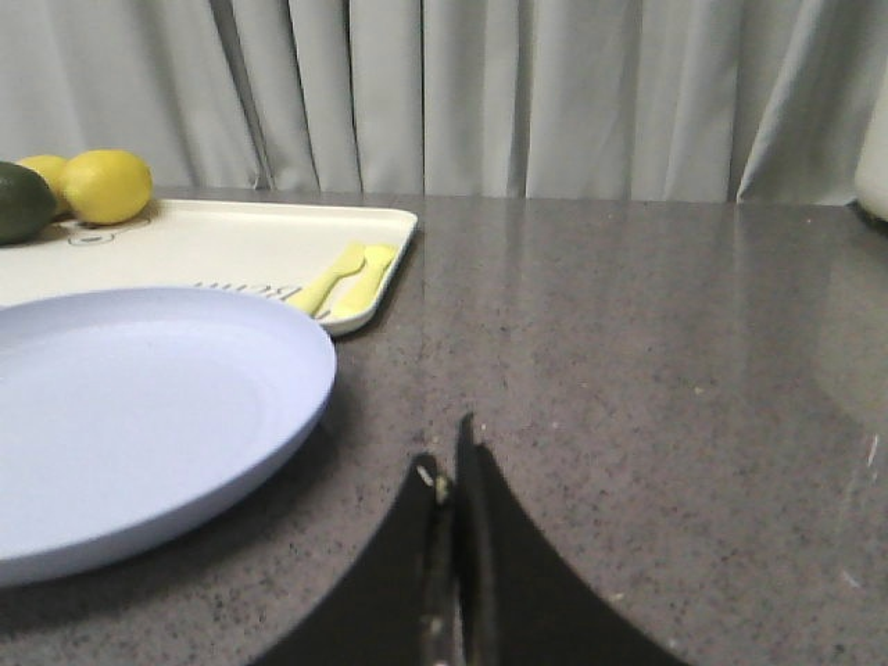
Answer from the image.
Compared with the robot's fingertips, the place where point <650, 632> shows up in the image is lower.
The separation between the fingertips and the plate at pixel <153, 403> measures 0.265 meters.
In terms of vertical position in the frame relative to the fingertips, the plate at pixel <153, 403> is further up.
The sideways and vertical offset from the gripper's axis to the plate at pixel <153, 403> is 0.146 meters to the left and 0.088 meters down.
